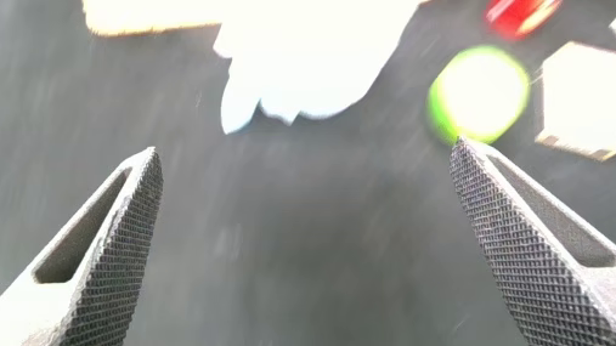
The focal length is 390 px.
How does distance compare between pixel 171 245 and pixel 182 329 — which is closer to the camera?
pixel 182 329

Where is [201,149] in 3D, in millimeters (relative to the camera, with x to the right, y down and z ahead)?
(-90, -19, 324)

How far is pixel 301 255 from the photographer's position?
291mm

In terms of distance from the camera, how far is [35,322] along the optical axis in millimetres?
64

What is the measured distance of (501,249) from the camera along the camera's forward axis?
10.3 centimetres

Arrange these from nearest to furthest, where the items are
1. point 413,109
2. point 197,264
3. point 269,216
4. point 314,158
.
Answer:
point 197,264 → point 269,216 → point 314,158 → point 413,109

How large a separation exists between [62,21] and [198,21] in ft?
0.457

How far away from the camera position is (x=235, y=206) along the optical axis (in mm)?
303

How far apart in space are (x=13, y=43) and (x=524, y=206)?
448 millimetres

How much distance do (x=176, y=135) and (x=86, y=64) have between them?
12.4cm

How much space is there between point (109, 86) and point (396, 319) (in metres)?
0.311

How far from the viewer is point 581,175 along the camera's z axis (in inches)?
14.05

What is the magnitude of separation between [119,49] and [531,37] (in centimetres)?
43.3

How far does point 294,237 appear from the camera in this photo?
29.7cm

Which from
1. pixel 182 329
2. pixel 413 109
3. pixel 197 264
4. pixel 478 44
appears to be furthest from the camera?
pixel 478 44

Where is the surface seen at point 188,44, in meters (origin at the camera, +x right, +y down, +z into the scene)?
(-0.120, -0.129, 0.383)

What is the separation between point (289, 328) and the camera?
0.873 feet

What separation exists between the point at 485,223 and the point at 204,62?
12.80 inches

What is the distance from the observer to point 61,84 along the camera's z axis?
341 millimetres

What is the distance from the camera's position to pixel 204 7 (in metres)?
0.393

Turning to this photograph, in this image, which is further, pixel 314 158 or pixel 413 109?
pixel 413 109

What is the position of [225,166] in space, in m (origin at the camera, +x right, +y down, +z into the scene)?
(-0.068, -0.005, 0.319)

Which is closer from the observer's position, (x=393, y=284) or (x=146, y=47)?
(x=393, y=284)
